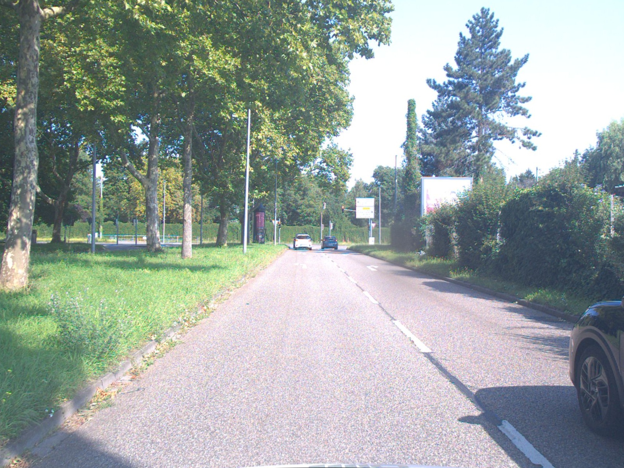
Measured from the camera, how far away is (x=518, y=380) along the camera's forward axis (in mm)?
6809

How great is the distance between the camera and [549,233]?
1603 centimetres

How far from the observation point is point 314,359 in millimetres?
7882

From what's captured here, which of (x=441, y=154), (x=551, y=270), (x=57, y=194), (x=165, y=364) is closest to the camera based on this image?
(x=165, y=364)

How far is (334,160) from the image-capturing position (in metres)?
68.6

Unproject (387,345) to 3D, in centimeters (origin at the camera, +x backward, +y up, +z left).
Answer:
(-888, -150, -107)

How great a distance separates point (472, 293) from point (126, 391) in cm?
1237

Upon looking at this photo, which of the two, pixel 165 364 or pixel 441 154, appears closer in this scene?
pixel 165 364

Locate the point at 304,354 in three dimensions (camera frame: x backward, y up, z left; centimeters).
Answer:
(-814, -148, 10)

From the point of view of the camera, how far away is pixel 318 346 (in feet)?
29.0

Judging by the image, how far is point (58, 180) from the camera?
6468cm

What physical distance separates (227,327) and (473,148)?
154 ft

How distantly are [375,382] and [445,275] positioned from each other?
1682cm

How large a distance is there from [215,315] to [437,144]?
40.0m

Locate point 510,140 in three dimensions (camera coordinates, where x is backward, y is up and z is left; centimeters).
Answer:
(-5072, 725, -1613)

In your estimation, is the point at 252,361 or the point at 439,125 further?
the point at 439,125

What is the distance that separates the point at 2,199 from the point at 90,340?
204ft

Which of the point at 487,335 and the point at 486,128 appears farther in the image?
the point at 486,128

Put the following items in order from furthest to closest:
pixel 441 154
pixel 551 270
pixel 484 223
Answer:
pixel 441 154, pixel 484 223, pixel 551 270

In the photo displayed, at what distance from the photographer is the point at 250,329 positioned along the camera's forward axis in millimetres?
10126

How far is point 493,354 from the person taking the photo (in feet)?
27.4

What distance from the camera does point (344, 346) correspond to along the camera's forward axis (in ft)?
28.2

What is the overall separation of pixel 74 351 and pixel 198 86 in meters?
18.2
